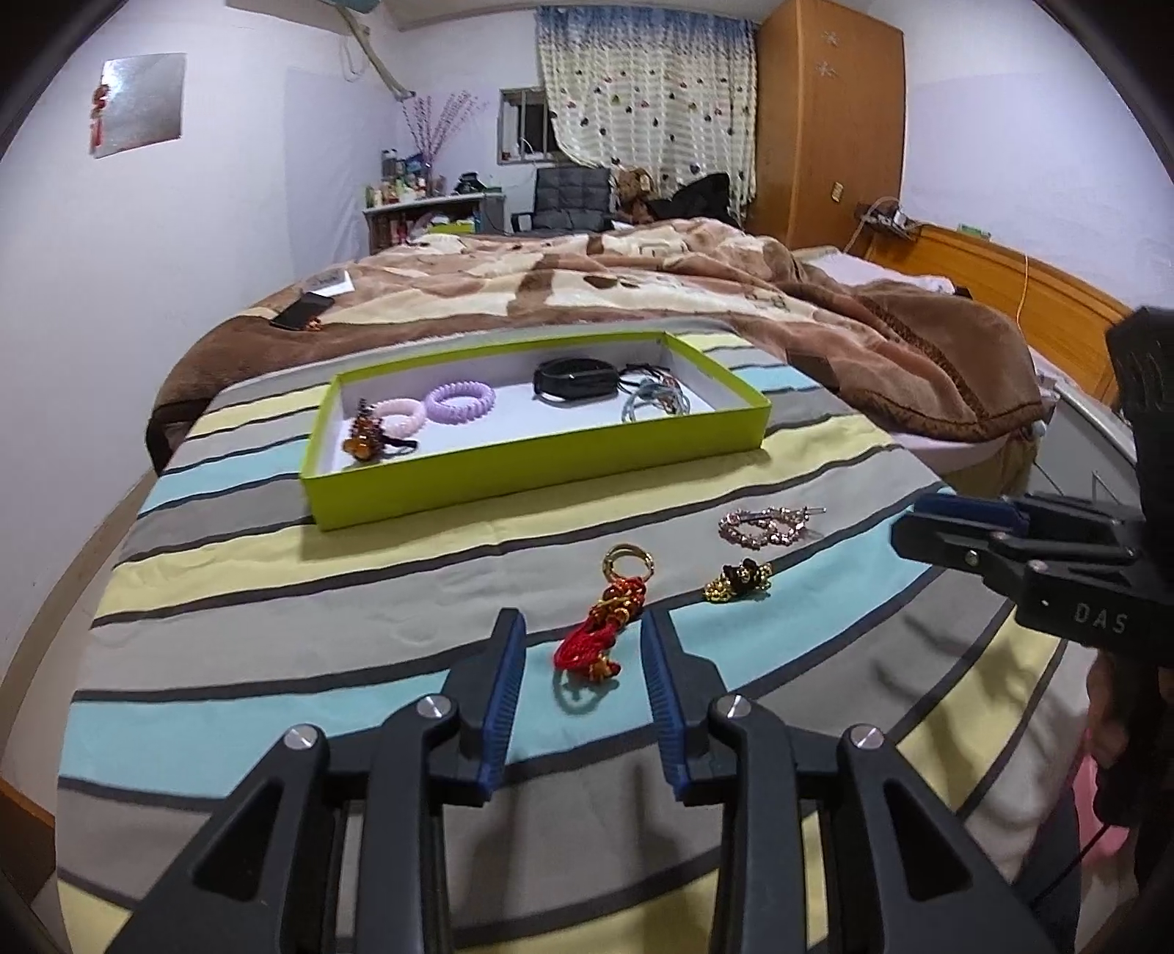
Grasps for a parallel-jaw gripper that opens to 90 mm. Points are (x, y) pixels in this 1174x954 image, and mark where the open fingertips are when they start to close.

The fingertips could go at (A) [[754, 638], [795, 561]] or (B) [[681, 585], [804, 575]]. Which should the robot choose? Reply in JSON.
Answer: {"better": "B", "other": "slips"}

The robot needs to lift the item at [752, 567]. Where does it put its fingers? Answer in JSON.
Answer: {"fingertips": [[735, 553], [759, 611]]}

